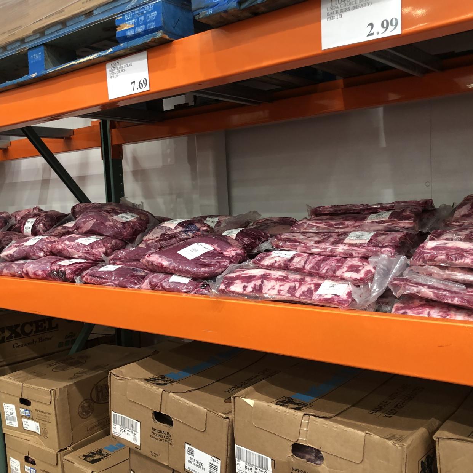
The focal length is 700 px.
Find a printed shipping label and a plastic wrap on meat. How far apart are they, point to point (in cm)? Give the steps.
Printed shipping label: at (195, 250), depth ≈ 223.0 cm
Plastic wrap on meat: at (346, 244), depth ≈ 209.0 cm
Offset across the image ≈ 46.1 cm
Depth offset = 223.0 − 209.0 = 14.0 cm
Straight-line distance = √(offset across the image² + depth offset²) = √(46.1² + 14.0²) = 48.2 cm
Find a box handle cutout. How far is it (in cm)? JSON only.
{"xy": [308, 453], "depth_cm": 184.4}
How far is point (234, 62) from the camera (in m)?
1.801
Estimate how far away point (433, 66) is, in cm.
225.1
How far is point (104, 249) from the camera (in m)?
2.599
